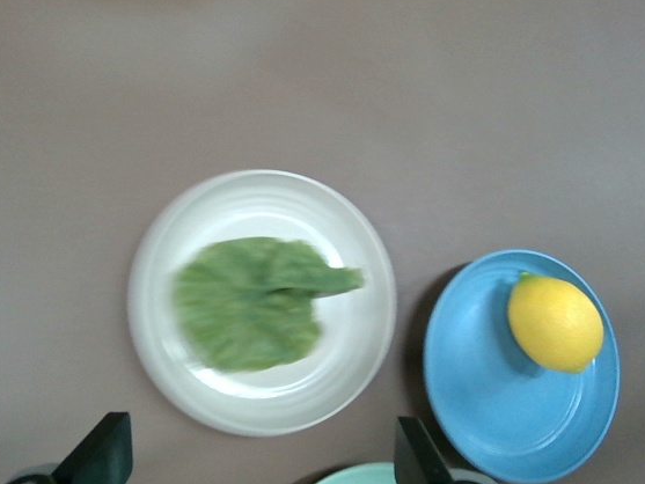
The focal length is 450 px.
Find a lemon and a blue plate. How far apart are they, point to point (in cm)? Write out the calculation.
Lemon: pixel (557, 327), depth ≈ 36.3 cm
Blue plate: pixel (526, 422), depth ≈ 39.8 cm
Gap in the image plane ≈ 9.0 cm
Depth gap = 39.8 - 36.3 = 3.5 cm
Total distance = √(gap in the image plane² + depth gap²) = √(9.0² + 3.5²) = 9.7 cm
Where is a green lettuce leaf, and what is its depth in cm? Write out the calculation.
Position in the image: (243, 297)
Opposite edges: (268, 237), (268, 367)
Span in the image = 367 - 237 = 130 px
True span ≈ 10.1 cm
Depth = focal length × true span / span in the image = 450 × 10.1 / 130 = 35.0 cm
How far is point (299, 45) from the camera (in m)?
0.40
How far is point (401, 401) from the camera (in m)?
0.38
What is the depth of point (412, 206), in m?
0.41
